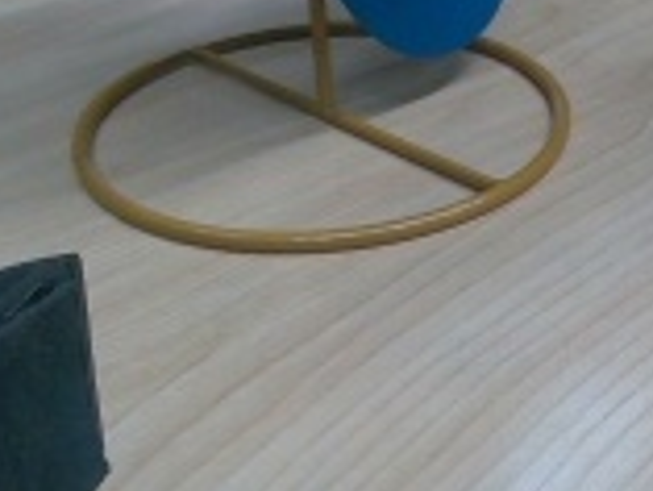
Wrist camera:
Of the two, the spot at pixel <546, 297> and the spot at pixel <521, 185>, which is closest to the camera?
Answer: The spot at pixel <546, 297>.
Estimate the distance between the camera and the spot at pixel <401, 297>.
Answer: Approximately 0.22 meters.
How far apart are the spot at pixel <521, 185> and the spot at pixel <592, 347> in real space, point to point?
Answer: Approximately 0.07 meters.
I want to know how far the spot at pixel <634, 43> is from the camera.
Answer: Approximately 0.34 meters.
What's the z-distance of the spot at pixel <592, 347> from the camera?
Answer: Approximately 0.20 meters.
